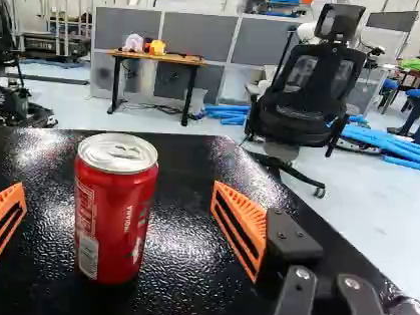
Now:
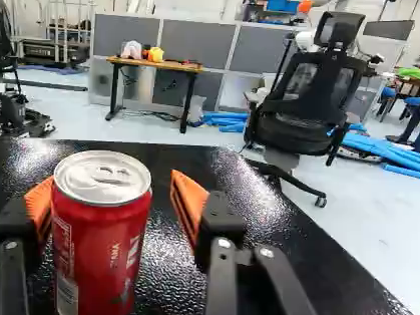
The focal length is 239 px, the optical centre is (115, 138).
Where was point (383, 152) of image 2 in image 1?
[383, 144]
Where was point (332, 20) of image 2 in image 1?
[332, 12]
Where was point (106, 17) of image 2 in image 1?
[107, 10]
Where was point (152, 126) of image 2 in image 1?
[154, 119]
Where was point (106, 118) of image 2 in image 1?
[108, 112]
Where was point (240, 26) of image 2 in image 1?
[241, 18]
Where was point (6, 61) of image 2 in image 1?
[8, 55]
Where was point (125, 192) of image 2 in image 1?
[137, 164]
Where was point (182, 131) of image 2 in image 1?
[184, 124]
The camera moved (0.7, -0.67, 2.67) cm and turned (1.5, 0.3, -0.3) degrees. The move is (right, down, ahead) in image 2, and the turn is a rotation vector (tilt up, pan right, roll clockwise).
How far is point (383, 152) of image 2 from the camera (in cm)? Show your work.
Same point in image 1: (383, 144)
Lens distortion: too large to triangulate
Estimated depth ≈ 223.1 cm
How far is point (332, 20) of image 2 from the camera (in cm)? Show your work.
Same point in image 1: (332, 12)
Lens distortion: too large to triangulate
Estimated depth ≈ 108.8 cm
